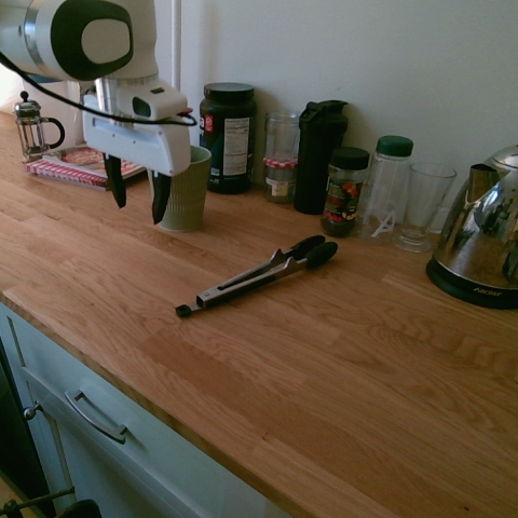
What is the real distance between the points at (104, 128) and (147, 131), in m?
0.09
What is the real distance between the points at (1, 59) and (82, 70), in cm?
13.2
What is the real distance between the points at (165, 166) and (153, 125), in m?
0.06
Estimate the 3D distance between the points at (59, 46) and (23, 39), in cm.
6.0
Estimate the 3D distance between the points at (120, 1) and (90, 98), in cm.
18.7
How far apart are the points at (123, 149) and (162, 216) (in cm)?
11.9
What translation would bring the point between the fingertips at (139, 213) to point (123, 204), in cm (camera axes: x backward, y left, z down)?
-2.0, 3.1, -1.7
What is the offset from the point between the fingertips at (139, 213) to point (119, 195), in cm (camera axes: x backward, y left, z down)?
-0.5, 3.5, -3.0
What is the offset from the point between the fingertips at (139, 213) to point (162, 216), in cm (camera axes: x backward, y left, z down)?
2.7, -4.0, 0.8
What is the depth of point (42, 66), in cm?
49.7
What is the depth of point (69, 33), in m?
0.45
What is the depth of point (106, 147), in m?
0.66
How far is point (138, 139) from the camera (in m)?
0.61
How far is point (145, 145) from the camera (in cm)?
60.4
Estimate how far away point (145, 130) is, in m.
0.59
